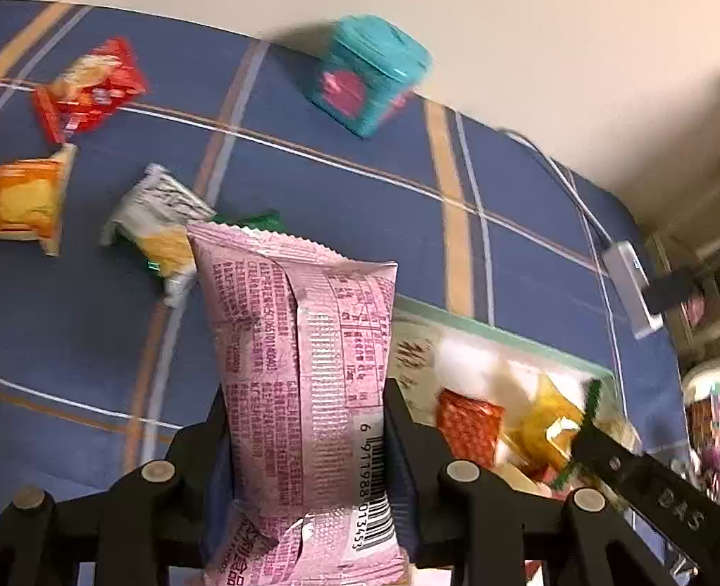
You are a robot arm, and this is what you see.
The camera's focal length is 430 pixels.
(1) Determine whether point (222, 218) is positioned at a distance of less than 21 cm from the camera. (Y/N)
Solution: N
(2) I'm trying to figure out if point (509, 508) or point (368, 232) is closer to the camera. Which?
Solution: point (509, 508)
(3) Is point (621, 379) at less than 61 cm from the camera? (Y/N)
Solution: Y
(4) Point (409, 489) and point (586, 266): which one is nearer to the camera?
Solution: point (409, 489)
